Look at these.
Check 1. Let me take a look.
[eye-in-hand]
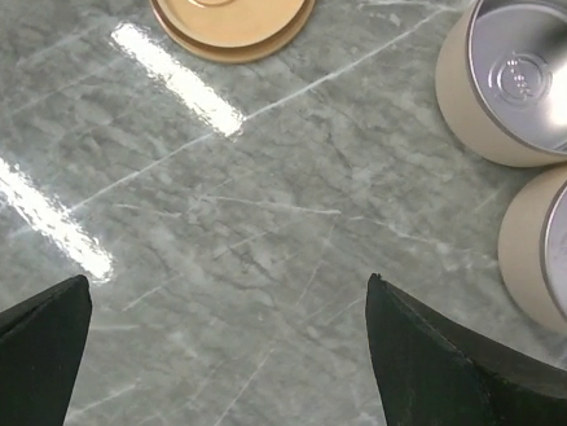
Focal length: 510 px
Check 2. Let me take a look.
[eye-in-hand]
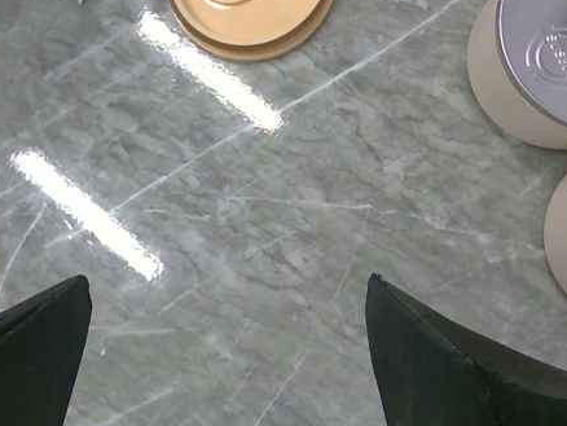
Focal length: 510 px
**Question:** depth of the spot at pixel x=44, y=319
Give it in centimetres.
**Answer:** 11.2

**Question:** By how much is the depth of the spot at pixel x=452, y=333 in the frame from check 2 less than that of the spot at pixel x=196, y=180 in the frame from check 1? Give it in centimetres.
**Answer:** 23.9

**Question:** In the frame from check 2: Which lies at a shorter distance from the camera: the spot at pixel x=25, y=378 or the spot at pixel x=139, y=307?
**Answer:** spot at pixel x=25, y=378

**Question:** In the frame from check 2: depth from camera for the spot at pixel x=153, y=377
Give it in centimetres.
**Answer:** 33.9

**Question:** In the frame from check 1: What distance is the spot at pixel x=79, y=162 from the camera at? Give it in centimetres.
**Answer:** 33.8

